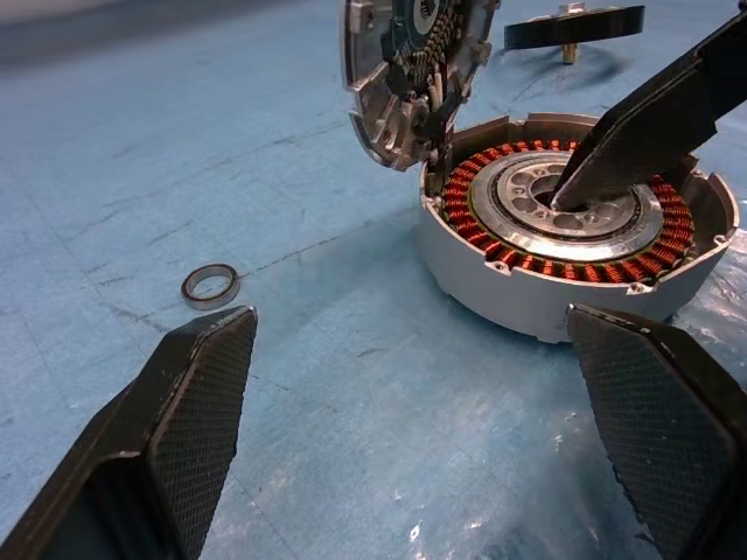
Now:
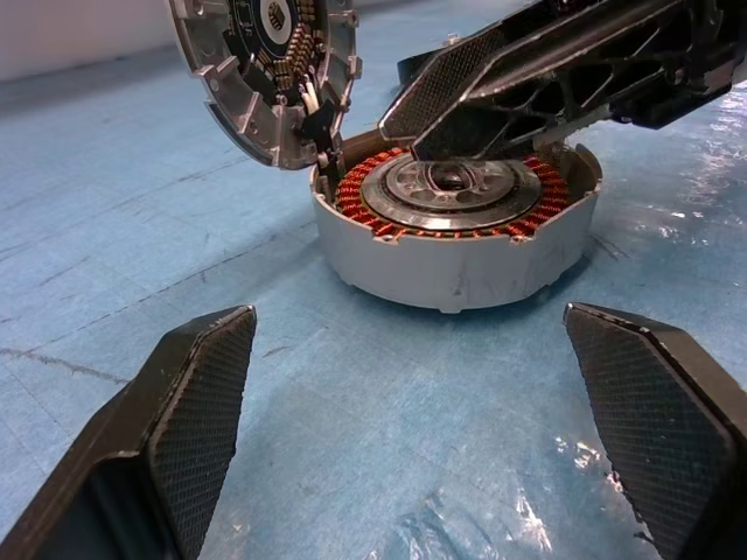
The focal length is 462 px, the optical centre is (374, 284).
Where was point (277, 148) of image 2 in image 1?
[398, 151]
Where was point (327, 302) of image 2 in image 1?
[420, 305]
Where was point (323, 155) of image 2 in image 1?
[435, 152]
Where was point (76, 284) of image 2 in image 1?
[181, 249]
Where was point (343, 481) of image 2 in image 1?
[431, 499]
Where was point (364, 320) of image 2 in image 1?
[456, 331]
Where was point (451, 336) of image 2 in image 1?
[542, 363]
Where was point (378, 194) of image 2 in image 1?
[488, 203]
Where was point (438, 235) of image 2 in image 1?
[548, 265]
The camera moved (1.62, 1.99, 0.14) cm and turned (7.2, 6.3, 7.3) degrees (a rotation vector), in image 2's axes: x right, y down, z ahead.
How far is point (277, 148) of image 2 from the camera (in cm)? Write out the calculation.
In image 1: (398, 151)
Lens distortion: small
Without the rotation = (398, 151) rotated by (-7.2, -6.3, -7.3) degrees = (334, 213)
Shift in y = 213 - 148 = 65 px
Pixels from centre = 213 - 284 = -71 px
Depth = (focal length × move down - pixels from centre × move ahead) / shift = (462 × 1.99 - (-71) × 0.14) / 65 = (919.38 - (-9.94)) / 65 = 929.32 / 65 = 14.3 cm
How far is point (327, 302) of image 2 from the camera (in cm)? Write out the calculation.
In image 1: (420, 305)
Lens distortion: small
Without the rotation = (420, 305) rotated by (-7.2, -6.3, -7.3) degrees = (375, 361)
Shift in y = 361 - 302 = 59 px
Pixels from centre = 361 - 284 = 77 px
Depth = (focal length × move down - pixels from centre × move ahead) / shift = (462 × 1.99 - 77 × 0.14) / 59 = (919.38 - 10.78) / 59 = 908.6 / 59 = 15.4 cm
